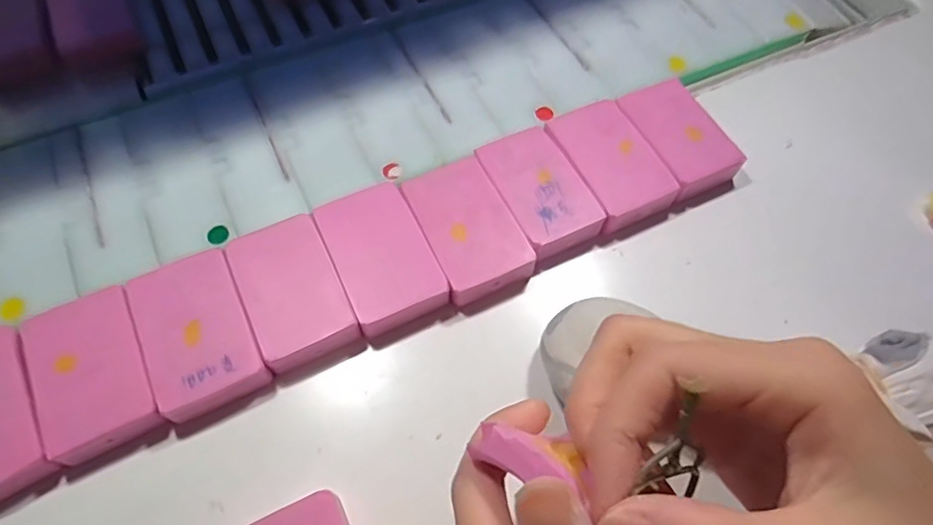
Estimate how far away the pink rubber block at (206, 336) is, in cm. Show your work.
Endpoints: (165, 265), (220, 405)
Physical size ~ 6.8 cm
Size in the image = sqrt((220 - 165)**2 + (405 - 265)**2) = 150 px
Focal length ~ 550 px
Distance from the camera = focal length * physical size / size in the image = 550 * 6.8 / 150 = 24.9 cm
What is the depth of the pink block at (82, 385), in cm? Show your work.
Endpoints: (63, 305), (108, 451)
Physical size ~ 6.6 cm
Size in the image = sqrt((108 - 63)**2 + (451 - 305)**2) = 153 px
Distance from the camera = focal length * physical size / size in the image = 550 * 6.6 / 153 = 23.7 cm
